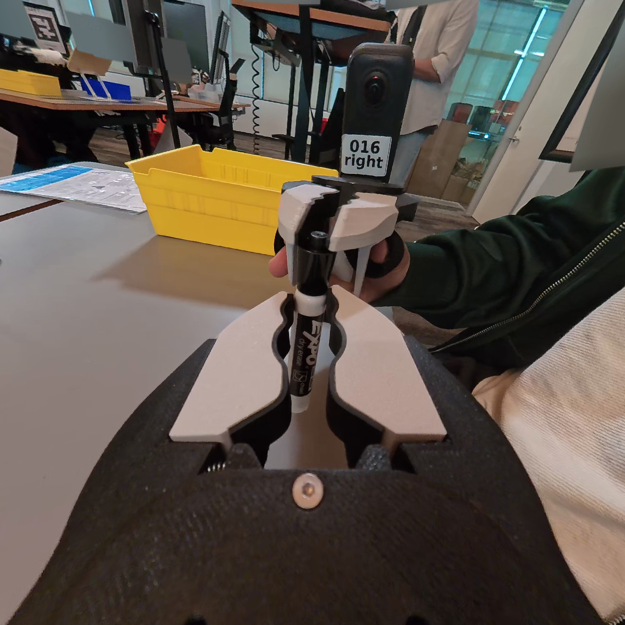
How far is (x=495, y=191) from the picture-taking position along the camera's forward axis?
3151mm

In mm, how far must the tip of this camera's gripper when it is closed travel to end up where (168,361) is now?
167

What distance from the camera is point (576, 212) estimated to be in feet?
0.885

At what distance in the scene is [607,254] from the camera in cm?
23.1

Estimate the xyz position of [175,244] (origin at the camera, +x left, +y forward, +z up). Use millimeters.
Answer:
(211, 403, 104)

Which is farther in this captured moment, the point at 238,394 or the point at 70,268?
the point at 70,268

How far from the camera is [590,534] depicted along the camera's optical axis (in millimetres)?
173

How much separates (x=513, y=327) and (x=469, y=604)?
33.1 centimetres

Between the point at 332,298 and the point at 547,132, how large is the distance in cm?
381.2

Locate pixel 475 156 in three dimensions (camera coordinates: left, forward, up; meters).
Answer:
(-2.372, 3.818, 2.278)

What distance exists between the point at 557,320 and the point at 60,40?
158.47 inches

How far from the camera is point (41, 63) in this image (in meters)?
1.953

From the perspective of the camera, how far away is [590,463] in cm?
18.7

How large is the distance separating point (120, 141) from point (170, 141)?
213.0 centimetres

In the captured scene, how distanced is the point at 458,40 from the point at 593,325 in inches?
83.24

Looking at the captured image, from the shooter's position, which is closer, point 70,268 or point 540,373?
point 540,373

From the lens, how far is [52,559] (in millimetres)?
46

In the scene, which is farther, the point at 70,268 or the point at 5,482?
the point at 70,268

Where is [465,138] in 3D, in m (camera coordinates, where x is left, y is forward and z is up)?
(-2.091, 3.579, 2.379)

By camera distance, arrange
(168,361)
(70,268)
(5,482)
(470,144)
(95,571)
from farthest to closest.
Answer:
1. (470,144)
2. (70,268)
3. (168,361)
4. (5,482)
5. (95,571)

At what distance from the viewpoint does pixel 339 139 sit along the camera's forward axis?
6.323 feet

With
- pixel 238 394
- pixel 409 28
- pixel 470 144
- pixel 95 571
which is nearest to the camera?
pixel 95 571

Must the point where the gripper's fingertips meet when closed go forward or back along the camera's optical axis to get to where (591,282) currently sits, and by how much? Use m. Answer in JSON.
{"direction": "forward", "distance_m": 0.098}

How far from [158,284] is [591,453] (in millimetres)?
435

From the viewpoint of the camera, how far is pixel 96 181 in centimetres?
56.6

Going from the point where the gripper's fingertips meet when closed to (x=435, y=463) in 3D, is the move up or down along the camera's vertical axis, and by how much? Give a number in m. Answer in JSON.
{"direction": "down", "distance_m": 0.043}

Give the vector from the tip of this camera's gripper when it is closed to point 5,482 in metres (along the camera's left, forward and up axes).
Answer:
(0.180, 0.011, -0.110)
